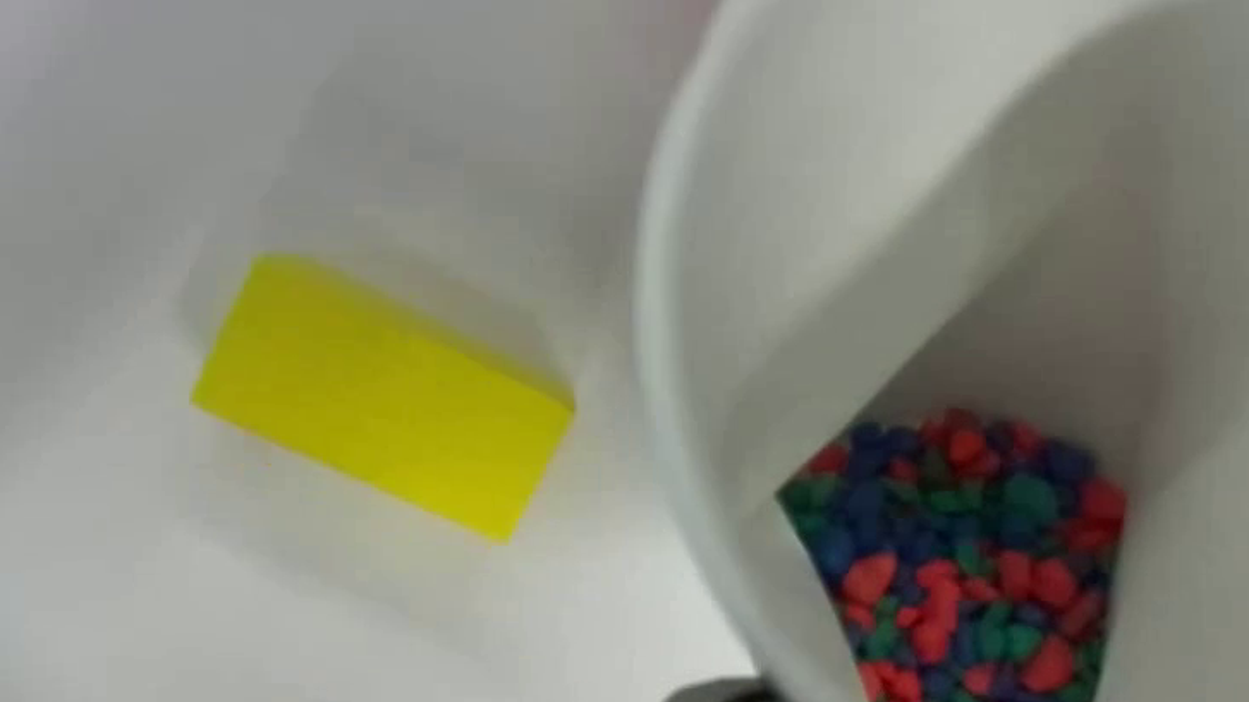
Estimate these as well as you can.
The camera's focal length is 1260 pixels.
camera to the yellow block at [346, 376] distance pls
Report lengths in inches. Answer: About 8.5 in from the camera.
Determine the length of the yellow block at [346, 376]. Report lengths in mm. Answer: I'd say 58 mm.
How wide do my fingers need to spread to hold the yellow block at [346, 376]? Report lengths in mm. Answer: About 30 mm, judging by the image.
